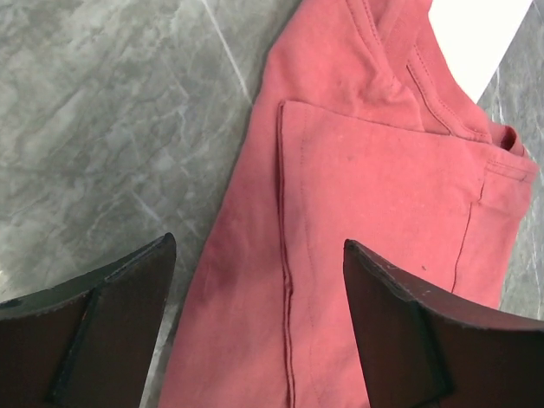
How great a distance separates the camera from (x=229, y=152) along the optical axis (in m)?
0.173

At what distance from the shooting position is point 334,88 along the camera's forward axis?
185mm

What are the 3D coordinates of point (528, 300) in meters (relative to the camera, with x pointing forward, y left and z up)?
(0.353, -0.270, -0.101)

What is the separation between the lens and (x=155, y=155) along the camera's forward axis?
0.154 meters

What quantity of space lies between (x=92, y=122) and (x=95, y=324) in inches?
3.58

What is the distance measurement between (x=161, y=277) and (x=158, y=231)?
0.098ft

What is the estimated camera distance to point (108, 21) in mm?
142

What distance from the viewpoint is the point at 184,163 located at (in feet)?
0.527

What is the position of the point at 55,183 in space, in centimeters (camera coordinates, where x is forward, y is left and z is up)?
(13.4, 8.7, 0.8)

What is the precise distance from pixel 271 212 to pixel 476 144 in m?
0.172

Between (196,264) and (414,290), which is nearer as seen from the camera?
(414,290)

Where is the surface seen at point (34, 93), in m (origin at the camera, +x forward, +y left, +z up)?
(0.129, 0.092, 0.043)

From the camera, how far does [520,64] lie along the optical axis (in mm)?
327

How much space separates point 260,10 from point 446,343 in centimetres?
17.8

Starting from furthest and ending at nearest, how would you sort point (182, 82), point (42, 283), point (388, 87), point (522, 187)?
point (522, 187) → point (388, 87) → point (182, 82) → point (42, 283)

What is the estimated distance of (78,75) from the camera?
0.449 ft

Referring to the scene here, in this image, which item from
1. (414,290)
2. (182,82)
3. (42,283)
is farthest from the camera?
(182,82)

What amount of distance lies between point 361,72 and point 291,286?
0.411 feet

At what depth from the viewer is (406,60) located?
0.202 metres

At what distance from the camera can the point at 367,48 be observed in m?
0.186

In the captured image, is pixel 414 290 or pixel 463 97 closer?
pixel 414 290

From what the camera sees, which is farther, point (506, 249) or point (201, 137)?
point (506, 249)

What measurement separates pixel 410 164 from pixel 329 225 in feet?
0.240
